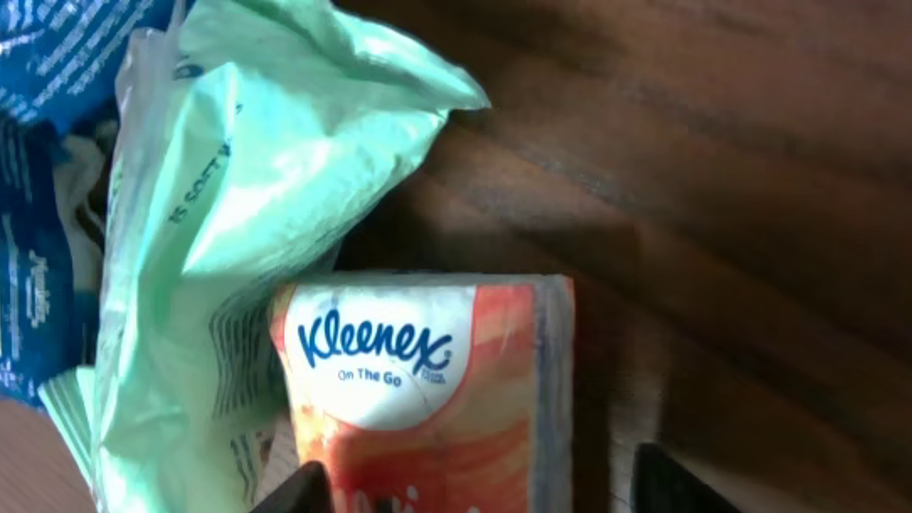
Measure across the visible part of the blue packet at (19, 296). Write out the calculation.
Real span: about 6.8 cm
Edge pixels: (19, 126), (19, 399)
Apparent span = 399 - 126 = 273 px
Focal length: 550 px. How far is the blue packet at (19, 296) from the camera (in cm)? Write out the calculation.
Depth = focal length * real span / apparent span = 550 * 6.8 / 273 = 13.7 cm
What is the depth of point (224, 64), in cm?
7.7
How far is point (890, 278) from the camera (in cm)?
8.8
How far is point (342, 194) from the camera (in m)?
0.078
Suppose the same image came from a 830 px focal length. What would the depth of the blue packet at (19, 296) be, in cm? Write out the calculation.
Depth = focal length * real span / apparent span = 830 * 6.8 / 273 = 20.7 cm
